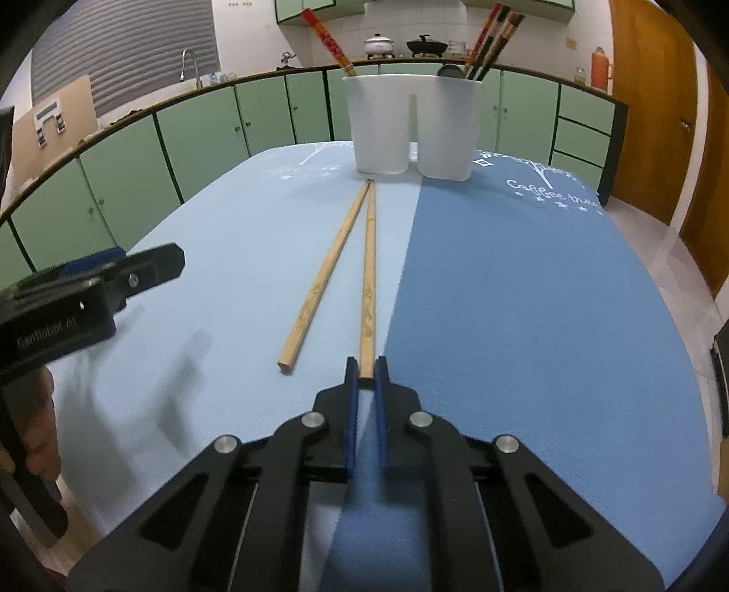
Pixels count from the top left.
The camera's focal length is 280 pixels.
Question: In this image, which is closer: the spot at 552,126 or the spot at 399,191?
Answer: The spot at 399,191 is closer.

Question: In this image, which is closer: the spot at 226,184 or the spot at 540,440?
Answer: The spot at 540,440 is closer.

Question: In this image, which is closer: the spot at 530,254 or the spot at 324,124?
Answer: The spot at 530,254 is closer.

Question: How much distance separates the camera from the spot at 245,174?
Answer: Somewhere near 36.6 cm.

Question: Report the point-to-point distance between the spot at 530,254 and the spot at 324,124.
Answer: That's roughly 222.0 cm.

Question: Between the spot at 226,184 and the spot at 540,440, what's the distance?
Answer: ~44.2 cm

